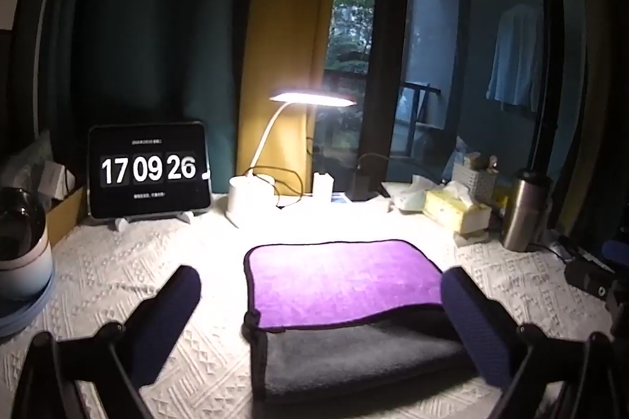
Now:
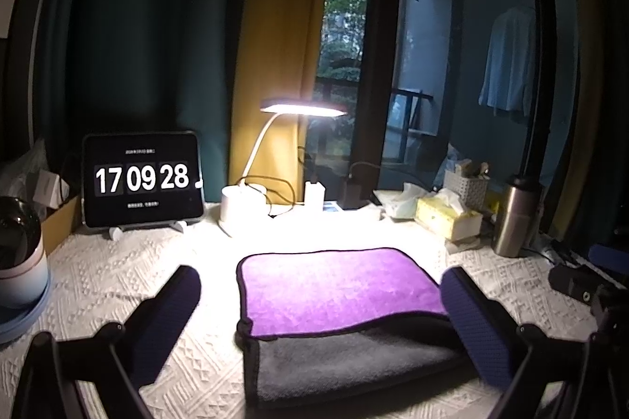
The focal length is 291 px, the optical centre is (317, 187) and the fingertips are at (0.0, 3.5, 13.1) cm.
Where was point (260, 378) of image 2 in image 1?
[268, 371]
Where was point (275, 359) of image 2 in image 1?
[283, 352]
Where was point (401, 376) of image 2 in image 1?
[411, 370]
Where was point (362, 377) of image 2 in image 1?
[372, 371]
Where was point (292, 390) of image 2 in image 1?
[301, 384]
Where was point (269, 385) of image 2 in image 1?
[277, 379]
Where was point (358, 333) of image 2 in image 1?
[367, 325]
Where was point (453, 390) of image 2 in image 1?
[463, 385]
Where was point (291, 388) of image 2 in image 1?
[300, 381]
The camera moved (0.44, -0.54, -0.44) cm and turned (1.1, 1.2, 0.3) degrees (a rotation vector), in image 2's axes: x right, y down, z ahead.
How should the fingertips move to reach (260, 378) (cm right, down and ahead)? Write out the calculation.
Same point in image 1: (268, 371)
Lens distortion: too large to triangulate
Depth by eye ≈ 22.4 cm
Right of the camera ≈ -5.3 cm
Down from the camera ≈ 17.7 cm
Offset = (right, down, depth) − fingertips = (-5.3, 17.7, 22.4) − (0.0, 3.5, 13.1) = (-5.3, 14.2, 9.3) cm
Between the fingers? no
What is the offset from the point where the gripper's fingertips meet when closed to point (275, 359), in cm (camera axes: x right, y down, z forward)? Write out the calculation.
Same point in image 1: (283, 352)
Lens distortion: too large to triangulate
Depth by eye ≈ 25.8 cm
Right of the camera ≈ -4.3 cm
Down from the camera ≈ 17.6 cm
Offset = (right, down, depth) − fingertips = (-4.3, 17.6, 25.8) − (0.0, 3.5, 13.1) = (-4.3, 14.1, 12.7) cm
Between the fingers? no
